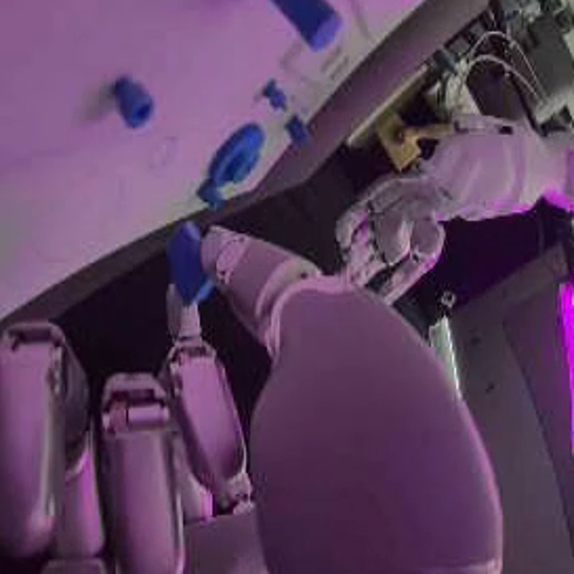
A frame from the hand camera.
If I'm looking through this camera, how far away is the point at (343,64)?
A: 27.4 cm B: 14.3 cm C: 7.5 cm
A
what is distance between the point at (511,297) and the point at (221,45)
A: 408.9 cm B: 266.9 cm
B
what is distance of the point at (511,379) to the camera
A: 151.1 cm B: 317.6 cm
A
